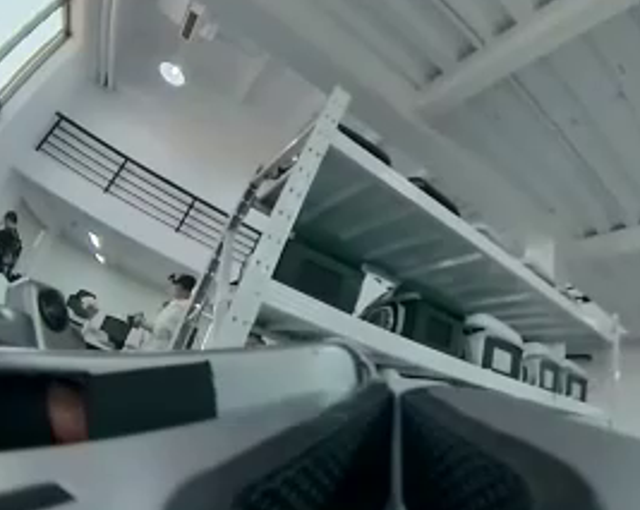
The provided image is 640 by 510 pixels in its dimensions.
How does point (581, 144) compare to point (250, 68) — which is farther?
point (250, 68)

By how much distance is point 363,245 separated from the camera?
4.747ft

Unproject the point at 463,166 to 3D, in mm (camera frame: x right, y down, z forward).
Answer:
(830, -509, 1944)

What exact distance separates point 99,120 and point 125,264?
291.0cm

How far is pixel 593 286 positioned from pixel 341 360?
12.967 ft

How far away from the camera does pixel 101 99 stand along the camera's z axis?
6.132 meters

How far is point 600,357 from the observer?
4.249 meters

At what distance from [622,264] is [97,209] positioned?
7.466 metres

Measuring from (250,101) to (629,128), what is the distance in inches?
223.75

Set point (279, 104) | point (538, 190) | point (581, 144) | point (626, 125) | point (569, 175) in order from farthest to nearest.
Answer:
point (279, 104), point (538, 190), point (569, 175), point (581, 144), point (626, 125)

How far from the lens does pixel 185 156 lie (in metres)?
6.504

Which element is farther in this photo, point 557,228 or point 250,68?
point 250,68

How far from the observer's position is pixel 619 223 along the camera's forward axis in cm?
219.6

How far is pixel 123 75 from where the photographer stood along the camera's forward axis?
21.118 ft

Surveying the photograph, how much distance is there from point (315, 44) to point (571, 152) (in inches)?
64.24

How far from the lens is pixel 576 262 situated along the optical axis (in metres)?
2.692

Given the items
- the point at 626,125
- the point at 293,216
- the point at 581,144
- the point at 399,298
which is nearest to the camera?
the point at 293,216

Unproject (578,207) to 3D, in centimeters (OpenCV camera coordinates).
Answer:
(188.5, -30.9, 221.3)

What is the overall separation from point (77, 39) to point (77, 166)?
217.8 cm

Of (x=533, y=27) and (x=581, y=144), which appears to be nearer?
(x=533, y=27)

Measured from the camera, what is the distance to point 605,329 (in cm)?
155.4

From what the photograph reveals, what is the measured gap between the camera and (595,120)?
1523 millimetres

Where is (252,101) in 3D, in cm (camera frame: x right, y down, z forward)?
(-122.0, -258.5, 592.4)
